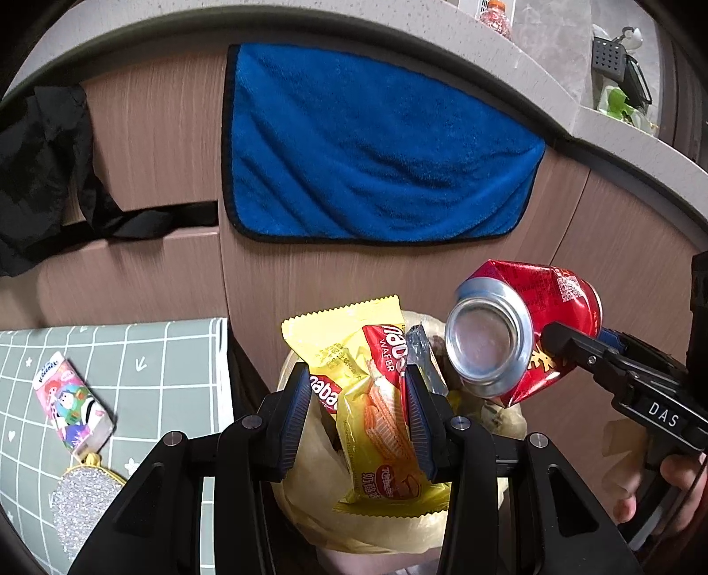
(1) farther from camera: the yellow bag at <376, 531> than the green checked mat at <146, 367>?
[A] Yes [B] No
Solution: [B]
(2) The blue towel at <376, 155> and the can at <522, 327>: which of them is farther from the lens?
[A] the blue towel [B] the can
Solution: [A]
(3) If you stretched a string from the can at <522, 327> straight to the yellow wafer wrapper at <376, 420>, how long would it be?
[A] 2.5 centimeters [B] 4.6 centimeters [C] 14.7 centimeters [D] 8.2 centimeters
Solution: [D]
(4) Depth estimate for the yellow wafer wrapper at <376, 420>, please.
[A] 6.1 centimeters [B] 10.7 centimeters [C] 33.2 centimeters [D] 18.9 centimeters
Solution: [B]
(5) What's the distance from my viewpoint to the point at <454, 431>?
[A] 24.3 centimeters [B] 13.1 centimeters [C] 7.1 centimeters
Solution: [C]
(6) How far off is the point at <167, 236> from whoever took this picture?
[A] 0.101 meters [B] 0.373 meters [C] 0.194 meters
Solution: [C]
